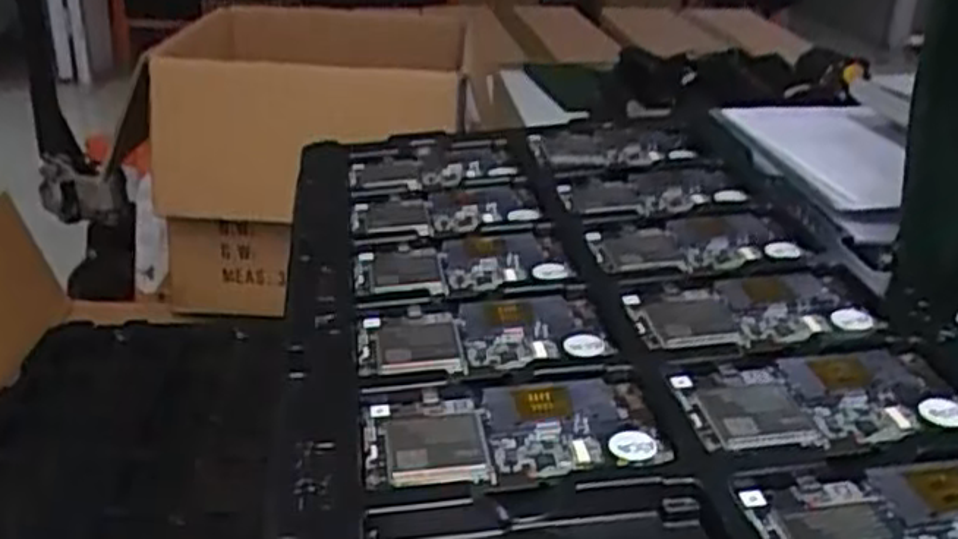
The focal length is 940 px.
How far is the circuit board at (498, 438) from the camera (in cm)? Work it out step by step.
Opposite edges: (363, 444), (655, 425)
Actual size ≈ 12.9 cm
Size in the image = √((655 - 363)² + (444 - 425)²) = 293 px
Distance from the camera = focal length · actual size / size in the image = 940 · 12.9 / 293 = 41.4 cm
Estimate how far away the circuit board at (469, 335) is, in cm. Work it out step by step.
Opposite edges: (358, 349), (601, 329)
Actual size ≈ 12.5 cm
Size in the image = √((601 - 358)² + (349 - 329)²) = 244 px
Distance from the camera = focal length · actual size / size in the image = 940 · 12.5 / 244 = 48.2 cm
